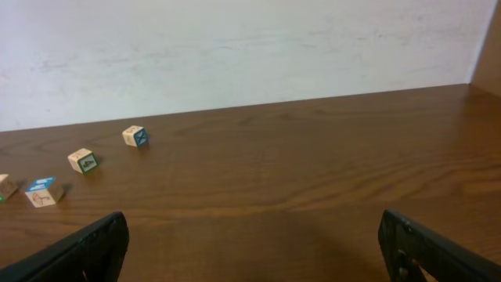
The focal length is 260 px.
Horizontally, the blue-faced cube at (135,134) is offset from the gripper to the left.
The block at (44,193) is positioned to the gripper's left.
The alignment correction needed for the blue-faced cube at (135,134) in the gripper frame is 8.6 inches left and 4.7 inches down.
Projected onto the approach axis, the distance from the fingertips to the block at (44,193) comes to 8.8 inches.
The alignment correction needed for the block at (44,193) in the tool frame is 11.6 inches left and 5.8 inches down.
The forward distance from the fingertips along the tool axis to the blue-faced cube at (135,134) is 14.6 inches.
